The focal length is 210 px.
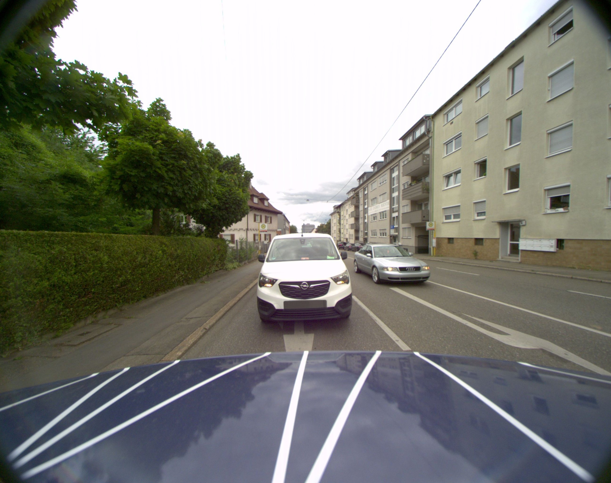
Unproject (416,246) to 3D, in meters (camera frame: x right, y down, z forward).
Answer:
(12.38, 0.30, 24.26)

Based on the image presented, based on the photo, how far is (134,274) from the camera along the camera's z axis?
473 cm

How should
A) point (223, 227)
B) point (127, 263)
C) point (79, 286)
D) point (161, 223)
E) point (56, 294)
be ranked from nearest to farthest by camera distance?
point (56, 294) → point (79, 286) → point (127, 263) → point (223, 227) → point (161, 223)

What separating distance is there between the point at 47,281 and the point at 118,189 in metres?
2.72

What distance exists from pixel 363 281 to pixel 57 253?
8208 millimetres

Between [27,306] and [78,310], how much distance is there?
79 centimetres

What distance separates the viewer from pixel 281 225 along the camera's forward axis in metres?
56.3

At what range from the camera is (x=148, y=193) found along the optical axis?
5.18 meters

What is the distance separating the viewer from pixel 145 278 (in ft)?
16.6

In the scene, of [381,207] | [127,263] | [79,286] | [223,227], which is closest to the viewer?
[79,286]

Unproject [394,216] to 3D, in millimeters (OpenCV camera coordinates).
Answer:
(12188, -3860, 29855)

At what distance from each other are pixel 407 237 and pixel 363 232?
58.7 ft

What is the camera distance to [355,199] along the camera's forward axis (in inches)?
1823

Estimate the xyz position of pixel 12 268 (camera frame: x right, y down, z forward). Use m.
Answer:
(-3.80, 0.32, 2.77)

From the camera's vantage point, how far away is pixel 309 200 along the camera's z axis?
34.5 meters

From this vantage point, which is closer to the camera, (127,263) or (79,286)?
(79,286)

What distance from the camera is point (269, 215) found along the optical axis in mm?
34755

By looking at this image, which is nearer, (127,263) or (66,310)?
(66,310)

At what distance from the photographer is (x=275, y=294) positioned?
3509 millimetres

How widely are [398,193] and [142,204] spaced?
28920mm

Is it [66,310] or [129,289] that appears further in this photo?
[129,289]

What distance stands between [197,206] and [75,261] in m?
3.30

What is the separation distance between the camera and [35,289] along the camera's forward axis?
2.99 metres
